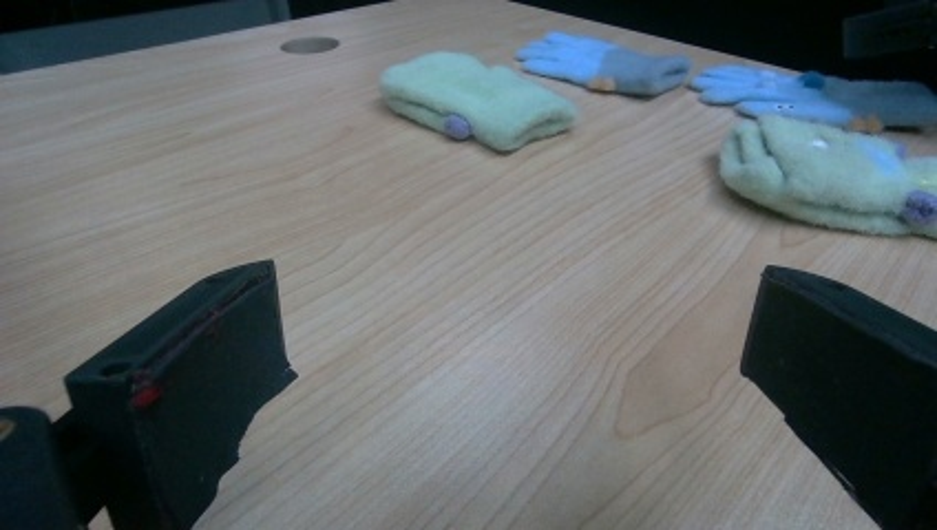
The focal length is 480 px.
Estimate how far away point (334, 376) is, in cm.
15.2
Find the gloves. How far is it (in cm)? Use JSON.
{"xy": [476, 100], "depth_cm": 27.6}
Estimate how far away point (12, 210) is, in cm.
21.9
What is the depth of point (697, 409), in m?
0.145
